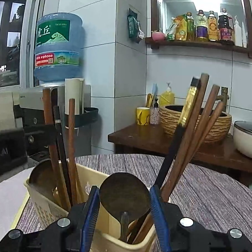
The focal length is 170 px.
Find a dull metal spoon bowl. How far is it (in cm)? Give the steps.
Position in the image: (124, 197)
Edge pixels: (107, 177), (142, 216)
Size in pixels = √((142 - 107)² + (216 - 177)²) = 52 px
Real size ≈ 3.9 cm
Distance = focal length · real size / size in pixels = 170 · 3.9 / 52 = 12.8 cm
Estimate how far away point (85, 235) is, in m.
0.08
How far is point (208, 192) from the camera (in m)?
0.39
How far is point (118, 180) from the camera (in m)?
0.12
